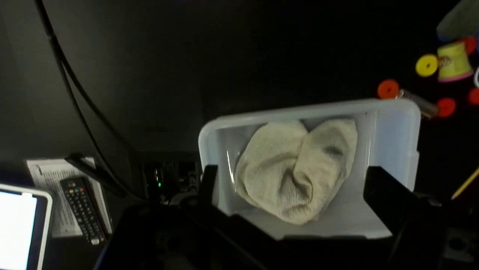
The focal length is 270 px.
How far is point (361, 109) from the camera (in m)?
0.44
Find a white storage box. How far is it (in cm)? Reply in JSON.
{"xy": [394, 131], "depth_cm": 47.9}
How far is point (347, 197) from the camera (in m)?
0.58
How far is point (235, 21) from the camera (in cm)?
46.2
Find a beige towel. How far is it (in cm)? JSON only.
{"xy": [272, 165], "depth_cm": 55.0}
